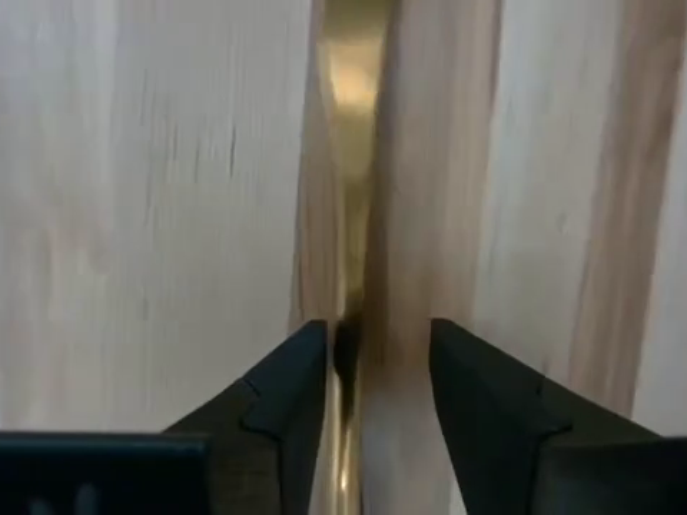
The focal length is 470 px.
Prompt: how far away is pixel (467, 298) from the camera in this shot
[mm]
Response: ~111 millimeters

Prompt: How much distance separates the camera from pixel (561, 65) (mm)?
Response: ~106 millimeters

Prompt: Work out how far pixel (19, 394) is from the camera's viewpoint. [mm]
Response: ~112 millimeters

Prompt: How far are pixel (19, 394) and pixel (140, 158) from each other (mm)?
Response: ~65 millimeters

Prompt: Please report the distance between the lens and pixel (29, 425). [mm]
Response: ~113 millimeters

